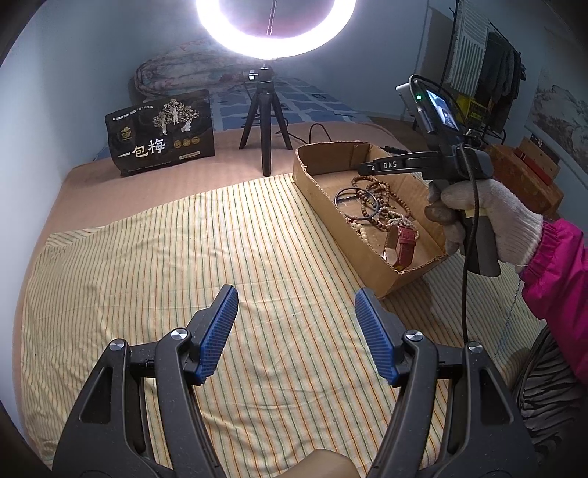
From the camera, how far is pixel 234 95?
0.891 meters

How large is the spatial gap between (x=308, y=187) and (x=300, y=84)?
47.29 inches

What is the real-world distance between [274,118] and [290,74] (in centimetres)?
108.2

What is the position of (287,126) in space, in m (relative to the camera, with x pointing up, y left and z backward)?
(0.296, 0.019, -0.584)

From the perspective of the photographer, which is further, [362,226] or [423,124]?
[362,226]

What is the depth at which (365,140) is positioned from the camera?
0.575m

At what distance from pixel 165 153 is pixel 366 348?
48.9 cm

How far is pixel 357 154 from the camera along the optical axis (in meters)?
0.412

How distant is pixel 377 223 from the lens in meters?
0.330

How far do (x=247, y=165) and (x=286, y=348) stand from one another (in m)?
0.349

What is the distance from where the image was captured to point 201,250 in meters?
0.283

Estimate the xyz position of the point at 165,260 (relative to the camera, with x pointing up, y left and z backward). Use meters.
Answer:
(-0.037, 0.170, -0.264)

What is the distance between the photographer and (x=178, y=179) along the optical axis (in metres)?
0.392

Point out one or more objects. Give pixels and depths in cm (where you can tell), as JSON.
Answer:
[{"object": "striped cloth", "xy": [147, 265], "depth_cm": 25.4}, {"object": "bed", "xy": [92, 173]}]

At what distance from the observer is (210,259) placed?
0.273 metres

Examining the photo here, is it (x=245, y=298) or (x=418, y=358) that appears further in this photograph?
(x=245, y=298)

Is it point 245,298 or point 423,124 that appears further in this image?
point 245,298

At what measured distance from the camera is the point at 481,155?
0.139 meters
